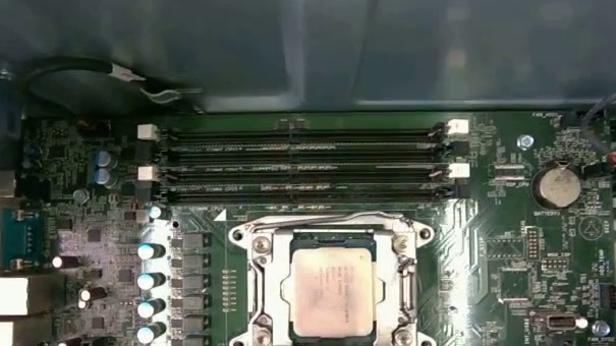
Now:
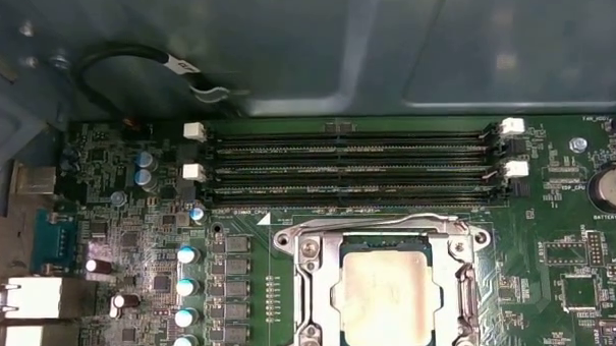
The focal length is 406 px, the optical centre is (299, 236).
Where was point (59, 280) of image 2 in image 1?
[25, 280]
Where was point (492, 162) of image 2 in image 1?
[438, 160]
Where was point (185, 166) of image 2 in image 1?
[140, 168]
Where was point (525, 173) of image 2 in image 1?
[467, 175]
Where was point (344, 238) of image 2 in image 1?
[295, 235]
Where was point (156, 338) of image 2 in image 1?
[123, 326]
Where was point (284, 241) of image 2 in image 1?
[239, 237]
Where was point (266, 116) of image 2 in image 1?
[221, 112]
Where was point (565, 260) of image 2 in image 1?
[504, 254]
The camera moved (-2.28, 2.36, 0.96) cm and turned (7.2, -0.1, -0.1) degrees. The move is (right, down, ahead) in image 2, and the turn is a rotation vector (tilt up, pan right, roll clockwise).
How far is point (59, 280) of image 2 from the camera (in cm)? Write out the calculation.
Same point in image 1: (25, 280)
Lens distortion: small
With the camera's turn undone = (25, 280) rotated by (-7.2, 0.1, 0.1) degrees = (20, 332)
Parallax in y = 332 - 280 = 52 px
Pixels from centre = 332 - 236 = 96 px
Depth = (focal length · move down - pixels from centre · move ahead) / parallax = (406 · 2.36 - 96 · 0.96) / 52 = (958.16 - 92.16) / 52 = 866 / 52 = 16.7 cm
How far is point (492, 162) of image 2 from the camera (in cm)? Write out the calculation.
Same point in image 1: (438, 160)
Lens distortion: small
With the camera's turn undone = (438, 160) rotated by (-7.2, 0.1, 0.1) degrees = (437, 212)
Parallax in x = 437 - 492 = -55 px
Pixels from centre = 437 - 299 = 138 px
Depth = (focal length · move right - pixels from centre · move ahead) / parallax = (406 · (-2.28) - 138 · 0.96) / (-55) = (-925.68 - 132.48) / (-55) = -1058.16 / (-55) = 19.2 cm
